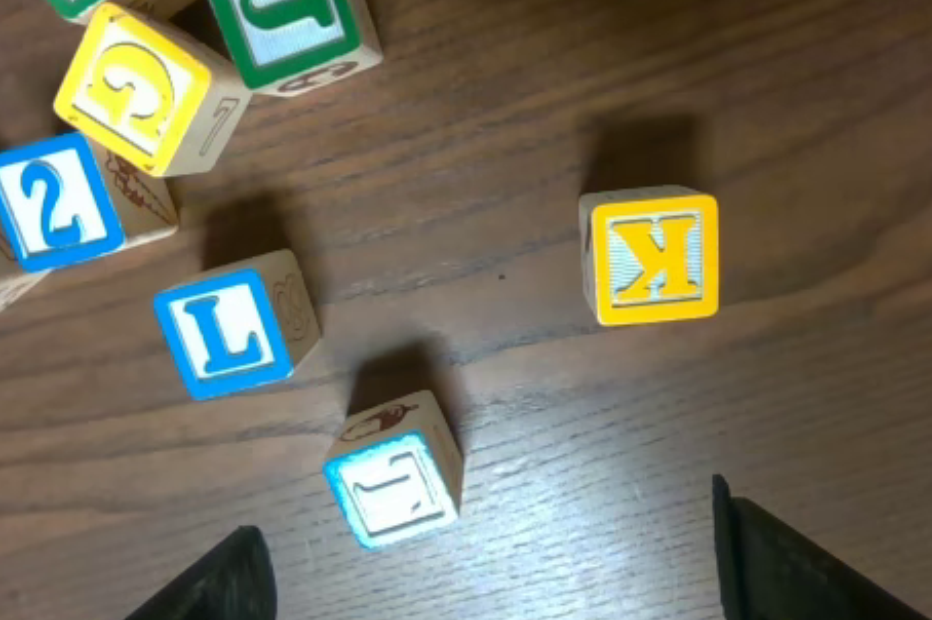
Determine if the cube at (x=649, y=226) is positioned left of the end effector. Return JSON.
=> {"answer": false}
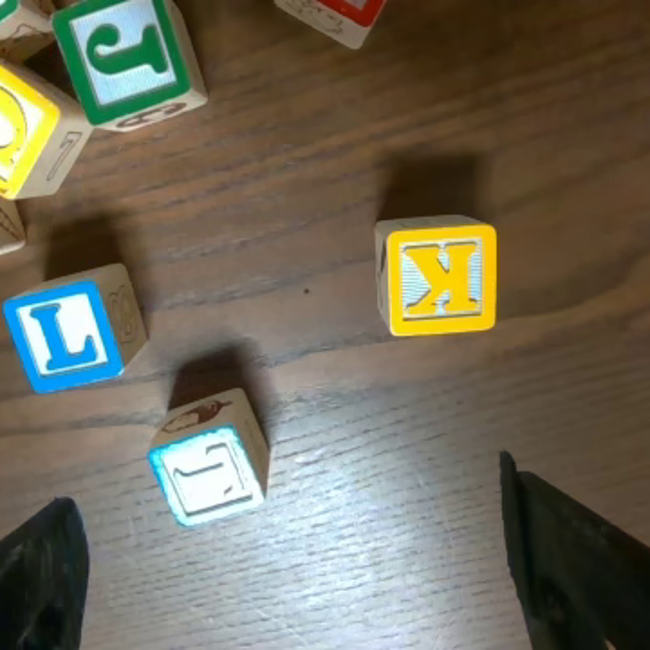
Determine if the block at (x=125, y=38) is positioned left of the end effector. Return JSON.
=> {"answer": true}
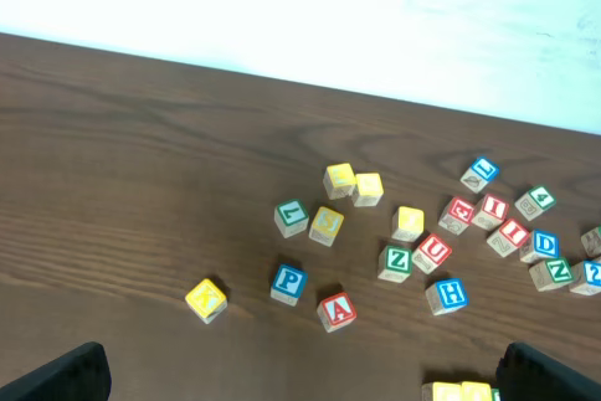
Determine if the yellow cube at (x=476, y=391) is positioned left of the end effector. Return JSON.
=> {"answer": false}
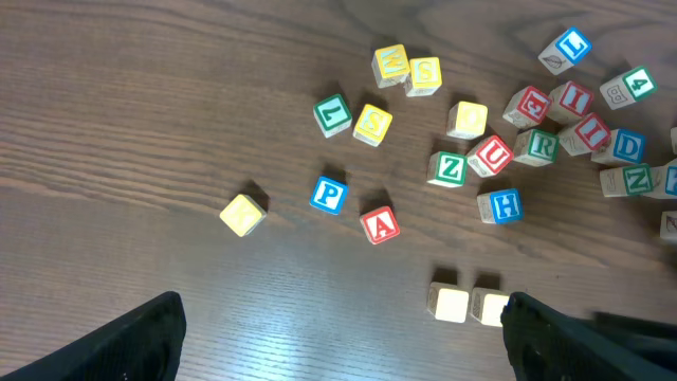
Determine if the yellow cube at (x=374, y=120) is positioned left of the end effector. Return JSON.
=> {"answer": false}
